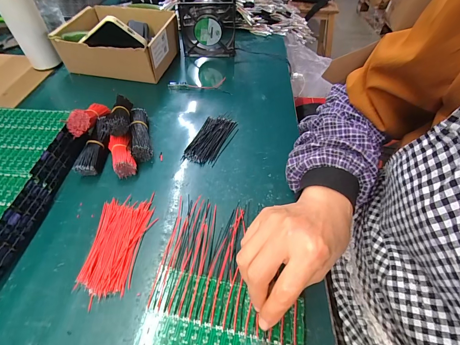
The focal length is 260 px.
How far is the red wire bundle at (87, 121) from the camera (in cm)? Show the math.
Edge pixels: (71, 134), (105, 105)
Actual size ~ 7.4 cm
Size in the image = sqrt((105 - 71)**2 + (134 - 105)**2) = 45 px
Depth = focal length * actual size / size in the image = 260 * 7.4 / 45 = 42.8 cm
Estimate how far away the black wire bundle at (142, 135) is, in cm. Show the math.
Edge pixels: (136, 107), (143, 162)
Actual size ~ 9.2 cm
Size in the image = sqrt((143 - 136)**2 + (162 - 107)**2) = 55 px
Depth = focal length * actual size / size in the image = 260 * 9.2 / 55 = 43.5 cm
